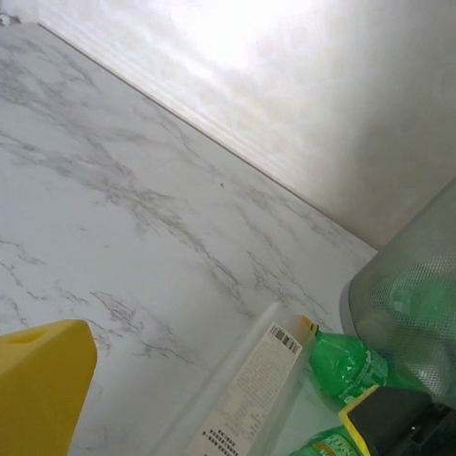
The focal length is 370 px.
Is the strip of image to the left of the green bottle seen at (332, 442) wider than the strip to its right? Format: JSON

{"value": "yes"}

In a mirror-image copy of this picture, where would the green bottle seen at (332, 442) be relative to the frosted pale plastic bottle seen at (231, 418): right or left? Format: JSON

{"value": "left"}

